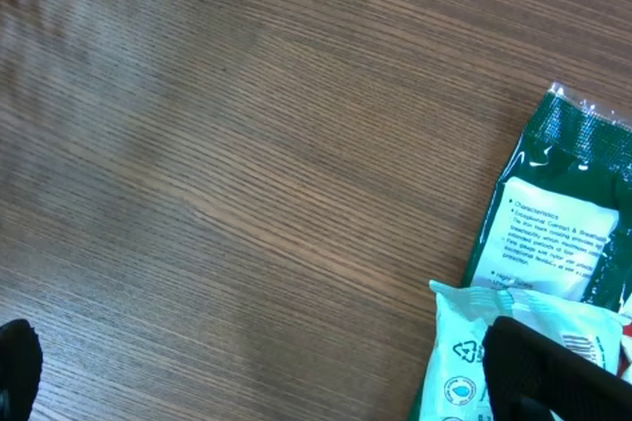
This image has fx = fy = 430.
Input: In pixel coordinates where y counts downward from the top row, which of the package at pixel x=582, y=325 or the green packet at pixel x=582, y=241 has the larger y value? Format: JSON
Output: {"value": "the package"}
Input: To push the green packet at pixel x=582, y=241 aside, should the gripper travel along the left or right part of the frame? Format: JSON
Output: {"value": "right"}
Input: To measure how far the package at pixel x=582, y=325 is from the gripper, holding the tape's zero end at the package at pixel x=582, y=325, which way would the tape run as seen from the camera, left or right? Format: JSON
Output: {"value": "left"}
